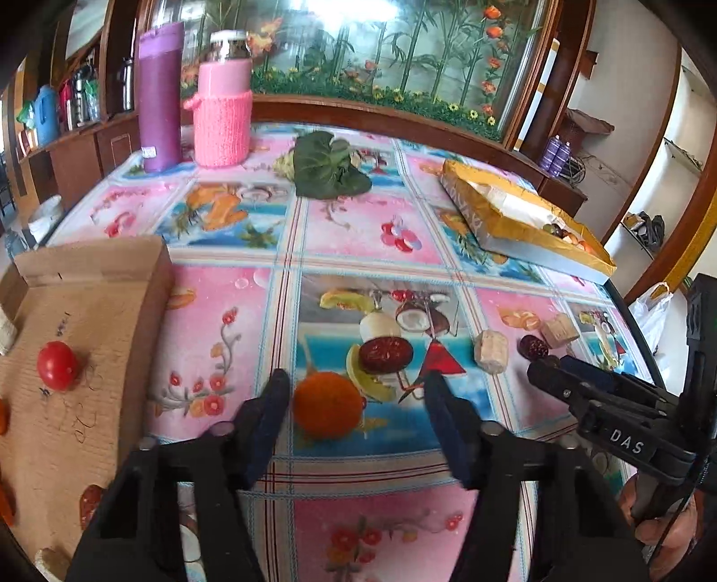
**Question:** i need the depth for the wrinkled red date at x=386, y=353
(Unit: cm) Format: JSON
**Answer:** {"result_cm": 15.0}

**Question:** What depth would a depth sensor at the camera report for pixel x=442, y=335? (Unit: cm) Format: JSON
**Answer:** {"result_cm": 18.8}

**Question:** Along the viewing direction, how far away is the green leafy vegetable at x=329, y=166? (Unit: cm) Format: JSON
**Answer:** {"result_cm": 27.5}

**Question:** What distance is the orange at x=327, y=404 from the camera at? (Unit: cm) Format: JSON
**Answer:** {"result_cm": 11.7}

